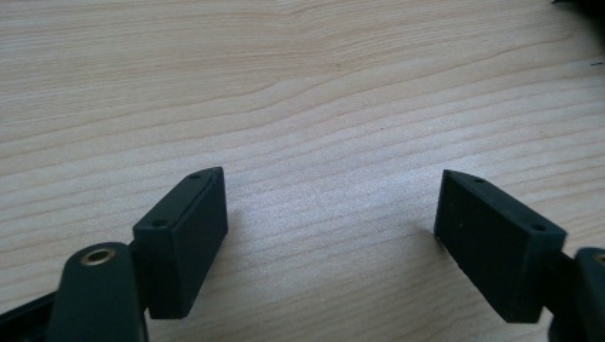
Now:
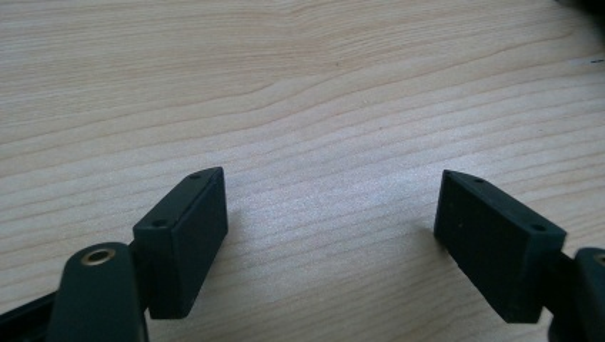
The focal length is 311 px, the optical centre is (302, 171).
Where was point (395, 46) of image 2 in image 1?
[396, 47]
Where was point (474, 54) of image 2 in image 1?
[474, 56]
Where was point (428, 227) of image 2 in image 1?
[429, 228]
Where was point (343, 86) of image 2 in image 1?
[344, 87]
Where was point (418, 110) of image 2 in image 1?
[419, 111]
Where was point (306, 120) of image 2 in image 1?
[307, 120]
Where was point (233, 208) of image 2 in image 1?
[234, 208]
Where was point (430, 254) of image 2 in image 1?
[431, 255]
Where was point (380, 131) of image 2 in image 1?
[381, 132]
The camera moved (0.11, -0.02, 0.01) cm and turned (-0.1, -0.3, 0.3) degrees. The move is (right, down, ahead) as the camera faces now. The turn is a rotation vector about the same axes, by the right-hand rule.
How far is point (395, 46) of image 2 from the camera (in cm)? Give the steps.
Same point in image 1: (396, 47)
Lens distortion: small
Without the rotation = (396, 47) rotated by (0.1, 0.3, -0.3) degrees = (397, 46)
Disparity in x = 397 - 395 = 2 px, too small to triangulate
Estimated depth ~ 15.6 cm
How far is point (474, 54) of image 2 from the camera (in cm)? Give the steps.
Same point in image 1: (474, 56)
Lens distortion: small
Without the rotation = (474, 56) rotated by (0.1, 0.3, -0.3) degrees = (476, 54)
Disparity in x = 476 - 474 = 2 px, too small to triangulate
Estimated depth ~ 15.4 cm
